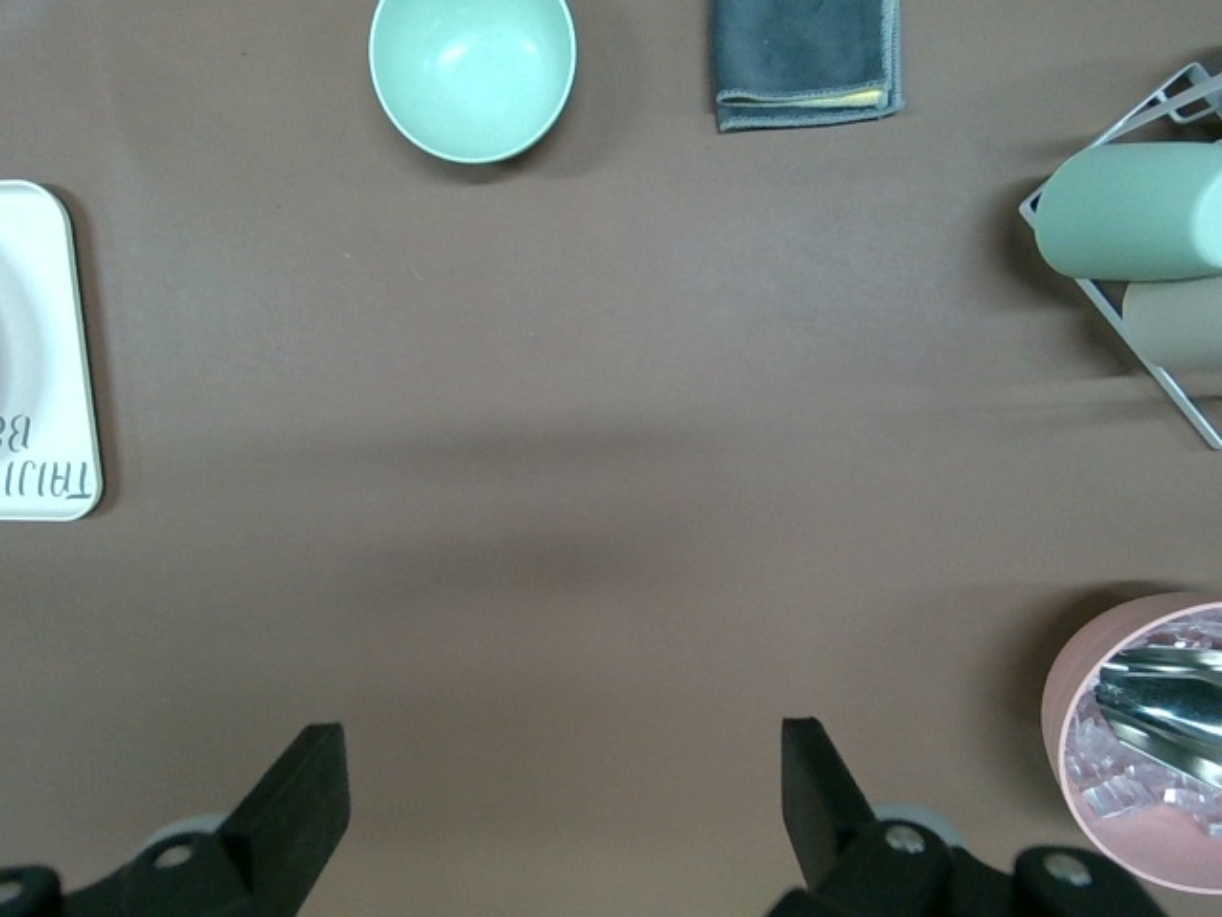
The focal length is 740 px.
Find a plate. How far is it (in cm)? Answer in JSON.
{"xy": [48, 430], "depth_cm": 59.6}
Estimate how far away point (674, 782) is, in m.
0.597
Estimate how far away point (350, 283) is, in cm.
55.9
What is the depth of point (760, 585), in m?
0.566
